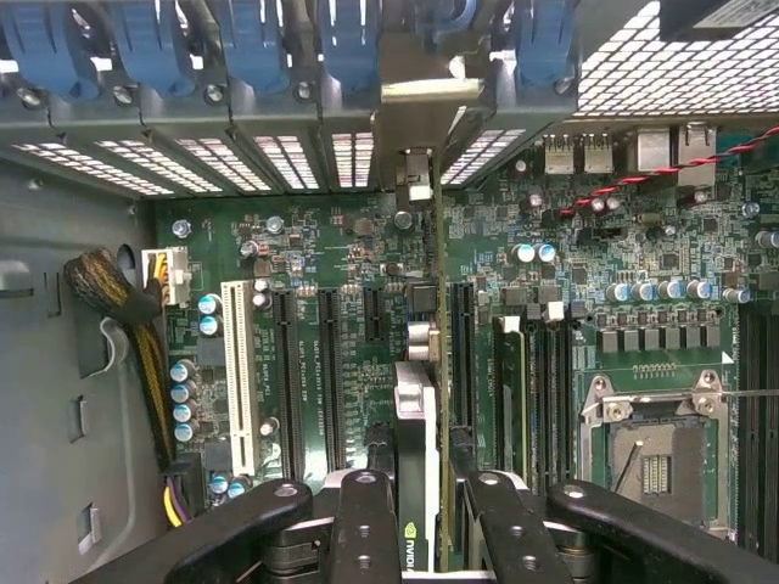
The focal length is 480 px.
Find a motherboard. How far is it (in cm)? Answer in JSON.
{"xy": [597, 319], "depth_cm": 23.1}
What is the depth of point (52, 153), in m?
0.13
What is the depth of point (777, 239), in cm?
22.7
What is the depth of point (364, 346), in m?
0.22
